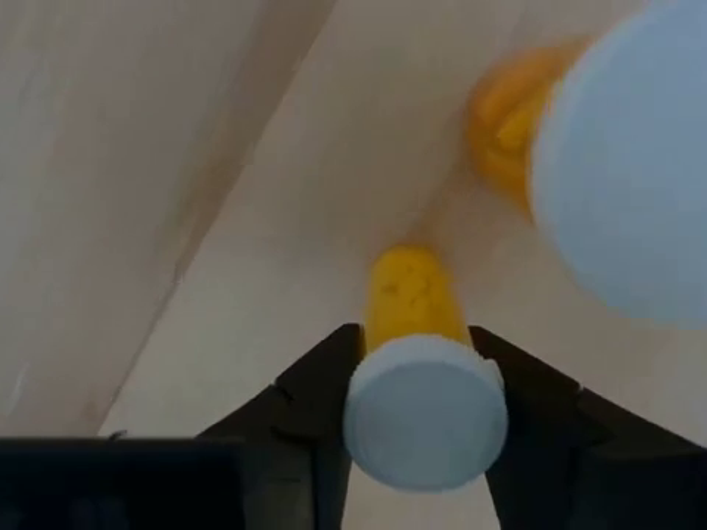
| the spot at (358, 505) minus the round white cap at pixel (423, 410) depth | 9.4cm. |
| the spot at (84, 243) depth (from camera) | 13.0cm. |
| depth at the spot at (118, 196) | 12.6cm. |
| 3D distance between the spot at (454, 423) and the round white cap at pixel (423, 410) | 0.5cm. |
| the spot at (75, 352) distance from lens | 14.1cm. |
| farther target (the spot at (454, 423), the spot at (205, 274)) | The spot at (205, 274). |
